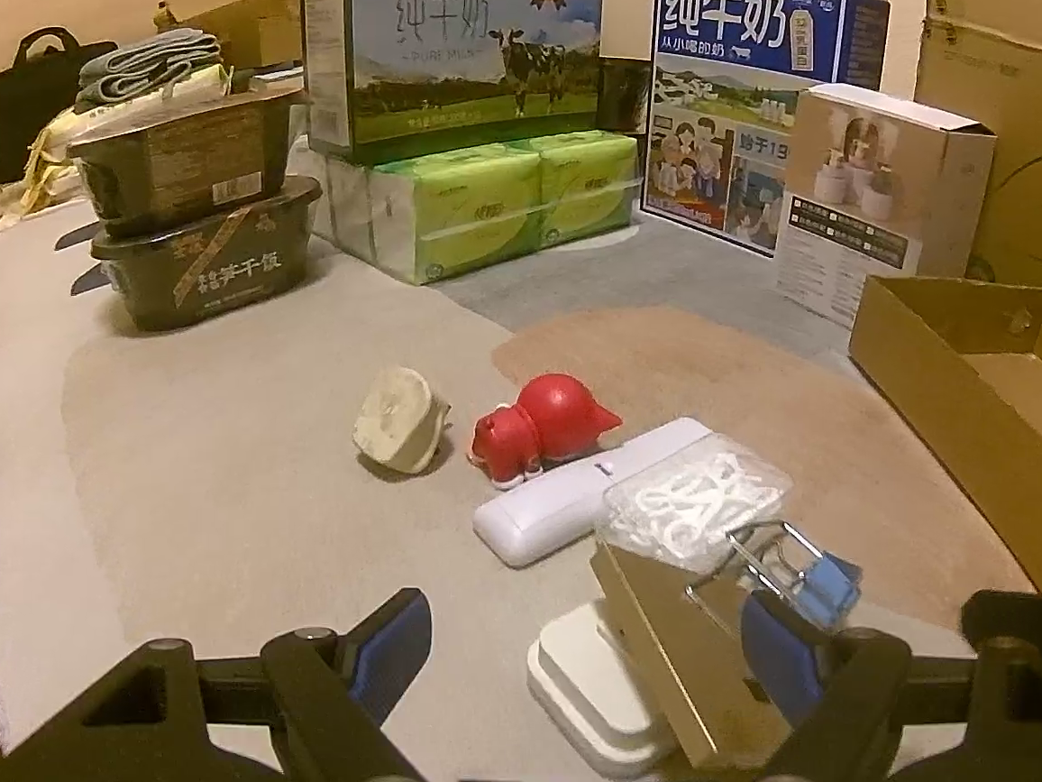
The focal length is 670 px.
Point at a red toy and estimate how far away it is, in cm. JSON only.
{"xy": [553, 421], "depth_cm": 33.1}
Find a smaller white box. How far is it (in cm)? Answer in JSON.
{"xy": [884, 177], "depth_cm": 43.2}
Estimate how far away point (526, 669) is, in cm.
24.7
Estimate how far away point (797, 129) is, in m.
0.47
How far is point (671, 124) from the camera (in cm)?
64.0
